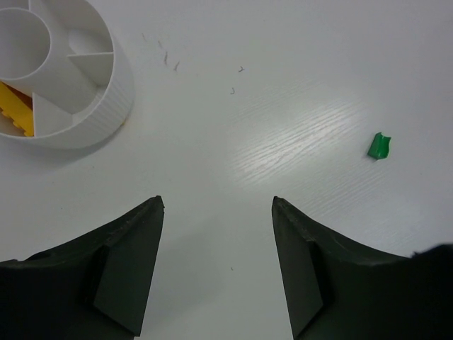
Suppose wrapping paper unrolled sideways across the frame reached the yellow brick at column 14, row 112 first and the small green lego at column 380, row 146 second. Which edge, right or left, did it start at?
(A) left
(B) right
A
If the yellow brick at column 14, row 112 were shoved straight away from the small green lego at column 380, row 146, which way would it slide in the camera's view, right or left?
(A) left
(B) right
A
